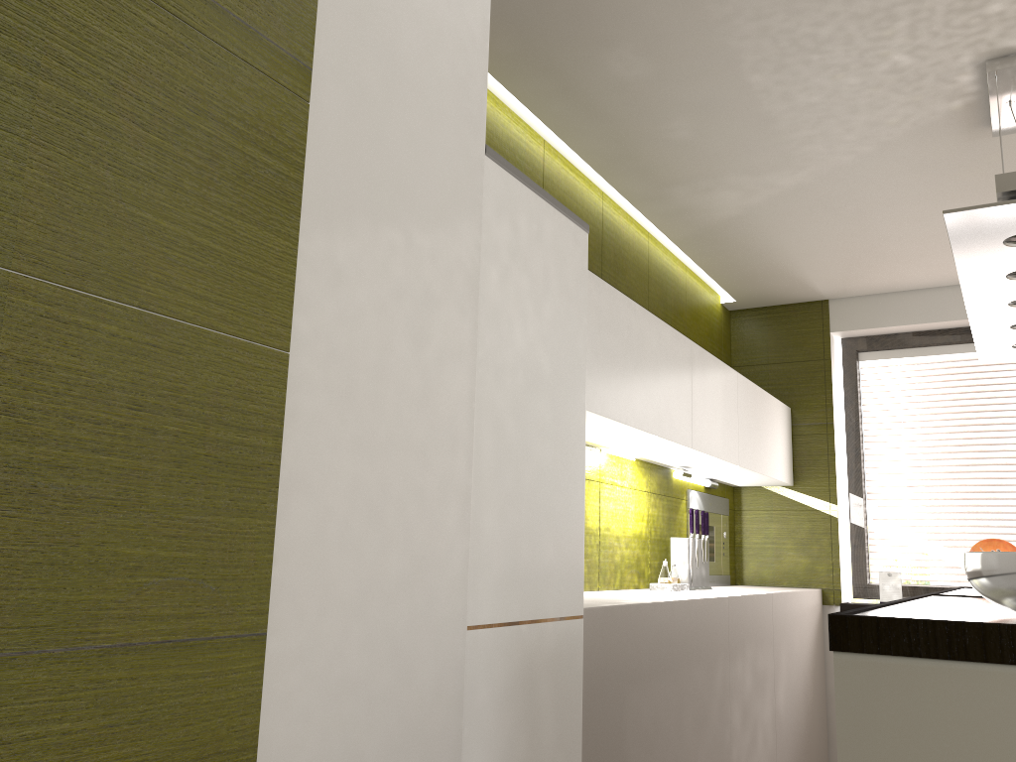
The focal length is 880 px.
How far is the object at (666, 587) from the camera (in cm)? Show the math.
Edges: (649, 586), (684, 587)
Real size ≈ 14.6 cm
Apparent size = √((684 − 649)² + (587 − 586)²) = 35 px
Depth = focal length × real size ÷ apparent size = 880 × 14.6 ÷ 35 = 367.1 cm
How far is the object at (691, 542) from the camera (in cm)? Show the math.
Edges: (691, 508), (692, 585)
Real size ≈ 33.6 cm
Apparent size = √((692 − 691)² + (585 − 508)²) = 77 px
Depth = focal length × real size ÷ apparent size = 880 × 33.6 ÷ 77 = 384.0 cm
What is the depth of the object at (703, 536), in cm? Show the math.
Edges: (704, 510), (704, 562)
Real size ≈ 23.4 cm
Apparent size = 562 − 510 = 52 px
Depth = focal length × real size ÷ apparent size = 880 × 23.4 ÷ 52 = 396.0 cm
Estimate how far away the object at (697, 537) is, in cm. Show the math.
Edges: (698, 510), (697, 564)
Real size ≈ 24.0 cm
Apparent size = √((698 − 697)² + (564 − 510)²) = 54 px
Depth = focal length × real size ÷ apparent size = 880 × 24.0 ÷ 54 = 391.1 cm
